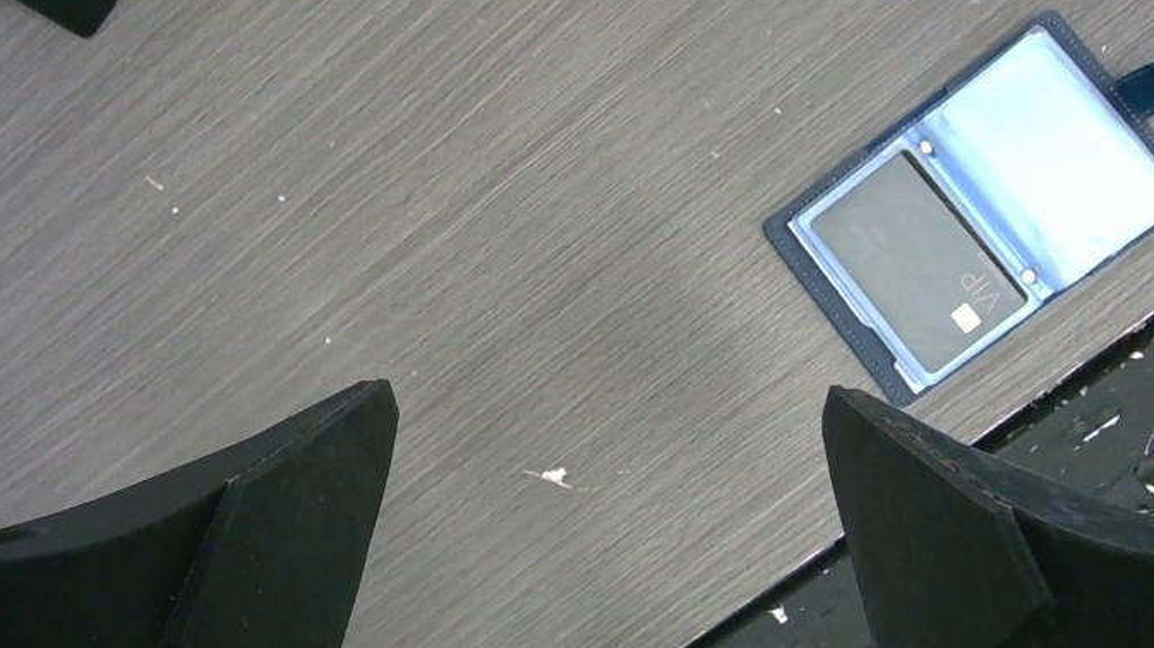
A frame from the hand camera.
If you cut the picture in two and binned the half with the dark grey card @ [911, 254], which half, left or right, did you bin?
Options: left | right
right
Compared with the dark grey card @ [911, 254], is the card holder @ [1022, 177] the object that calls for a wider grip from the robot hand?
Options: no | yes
yes
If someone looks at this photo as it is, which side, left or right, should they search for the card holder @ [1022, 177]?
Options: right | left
right
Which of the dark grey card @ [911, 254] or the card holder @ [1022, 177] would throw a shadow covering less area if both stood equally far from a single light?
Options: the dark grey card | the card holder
the dark grey card
